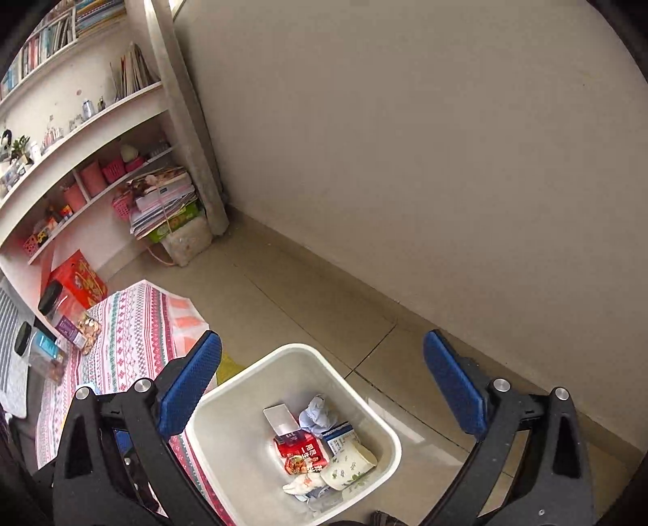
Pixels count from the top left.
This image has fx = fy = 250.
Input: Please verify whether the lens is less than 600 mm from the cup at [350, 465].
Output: Yes.
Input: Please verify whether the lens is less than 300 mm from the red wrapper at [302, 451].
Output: No.
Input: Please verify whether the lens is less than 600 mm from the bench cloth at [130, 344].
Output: Yes.
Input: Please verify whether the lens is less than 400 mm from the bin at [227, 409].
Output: Yes.
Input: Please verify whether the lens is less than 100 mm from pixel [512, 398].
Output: Yes.
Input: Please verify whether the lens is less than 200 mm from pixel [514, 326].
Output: No.
